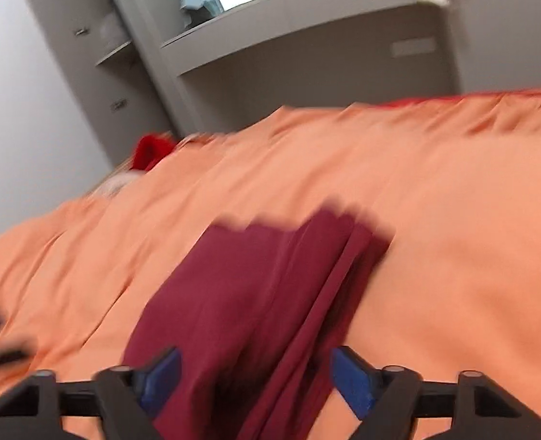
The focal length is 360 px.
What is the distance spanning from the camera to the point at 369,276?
32.5cm

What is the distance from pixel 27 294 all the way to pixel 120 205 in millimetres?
300

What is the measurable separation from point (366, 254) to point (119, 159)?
2.128 metres

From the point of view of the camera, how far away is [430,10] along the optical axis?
1.644 m

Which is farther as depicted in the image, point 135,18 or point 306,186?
point 135,18

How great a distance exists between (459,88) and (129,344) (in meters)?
1.782

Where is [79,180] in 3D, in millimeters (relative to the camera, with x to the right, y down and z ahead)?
(-1106, -259, 1868)

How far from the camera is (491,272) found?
24.1 centimetres

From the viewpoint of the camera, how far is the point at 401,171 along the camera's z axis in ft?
1.553

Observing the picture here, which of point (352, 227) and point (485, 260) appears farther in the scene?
point (352, 227)

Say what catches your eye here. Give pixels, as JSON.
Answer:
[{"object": "maroon garment", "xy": [252, 312]}]

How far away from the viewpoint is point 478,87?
138.3cm

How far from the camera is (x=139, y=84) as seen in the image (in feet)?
7.429

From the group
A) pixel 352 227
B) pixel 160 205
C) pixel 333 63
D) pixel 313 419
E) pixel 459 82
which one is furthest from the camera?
pixel 333 63

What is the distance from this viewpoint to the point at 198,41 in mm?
1699

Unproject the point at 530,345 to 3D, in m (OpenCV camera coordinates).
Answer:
(0.181, 0.079, 0.188)

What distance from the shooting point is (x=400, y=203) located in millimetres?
410

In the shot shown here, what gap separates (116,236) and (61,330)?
0.774 ft
